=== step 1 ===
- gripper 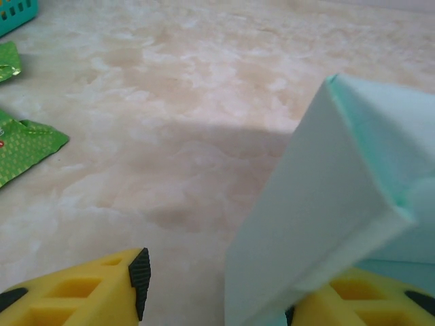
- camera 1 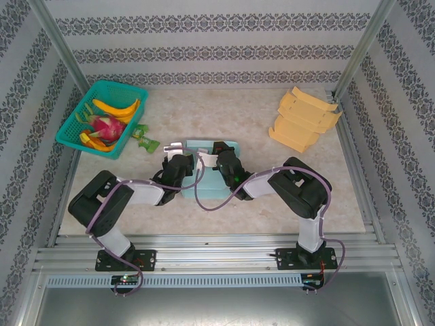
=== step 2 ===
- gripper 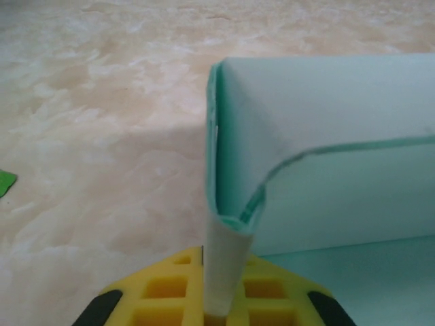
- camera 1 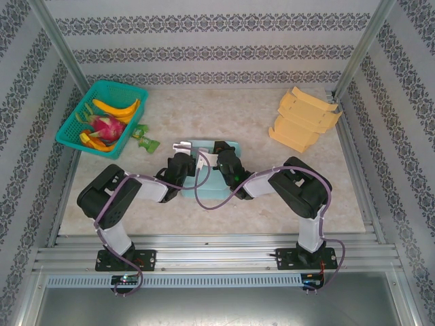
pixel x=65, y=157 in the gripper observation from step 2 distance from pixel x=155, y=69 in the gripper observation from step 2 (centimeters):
11.5
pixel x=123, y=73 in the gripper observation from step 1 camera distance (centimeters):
25.0
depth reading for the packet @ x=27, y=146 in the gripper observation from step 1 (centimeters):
18.1
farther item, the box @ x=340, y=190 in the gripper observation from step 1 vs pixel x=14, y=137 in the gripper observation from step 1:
pixel x=14, y=137 in the gripper observation from step 1
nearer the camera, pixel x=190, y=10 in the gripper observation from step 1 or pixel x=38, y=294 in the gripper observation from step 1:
pixel x=38, y=294 in the gripper observation from step 1
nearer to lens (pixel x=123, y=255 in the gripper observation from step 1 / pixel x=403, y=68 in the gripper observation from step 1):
pixel x=123, y=255 in the gripper observation from step 1
